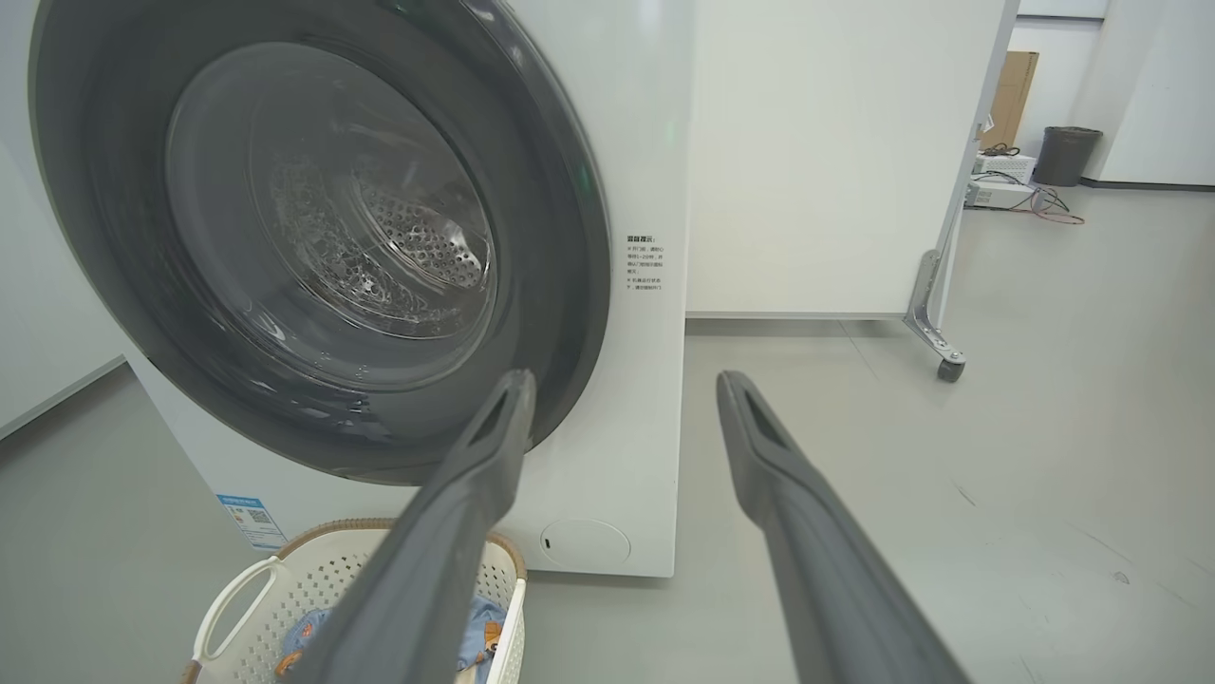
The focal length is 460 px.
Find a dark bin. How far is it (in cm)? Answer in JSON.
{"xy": [1069, 141], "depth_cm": 221.7}
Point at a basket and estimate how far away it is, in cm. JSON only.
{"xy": [314, 568], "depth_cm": 54.0}
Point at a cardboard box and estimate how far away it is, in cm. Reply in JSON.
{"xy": [1022, 60], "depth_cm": 227.4}
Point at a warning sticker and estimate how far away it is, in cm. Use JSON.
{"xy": [247, 509], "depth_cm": 59.5}
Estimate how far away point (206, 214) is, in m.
0.406
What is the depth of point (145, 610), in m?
0.612
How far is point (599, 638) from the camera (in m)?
0.562
